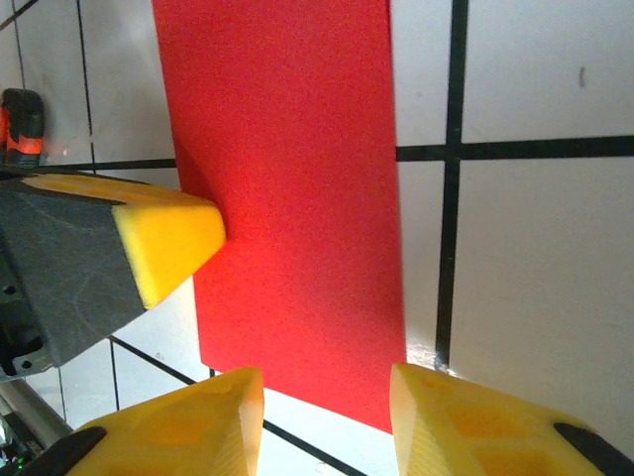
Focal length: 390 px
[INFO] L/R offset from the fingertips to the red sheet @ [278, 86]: left 14 mm
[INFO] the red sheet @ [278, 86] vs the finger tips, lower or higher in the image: higher
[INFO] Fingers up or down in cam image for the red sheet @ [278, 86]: up
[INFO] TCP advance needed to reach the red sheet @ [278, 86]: 64 mm
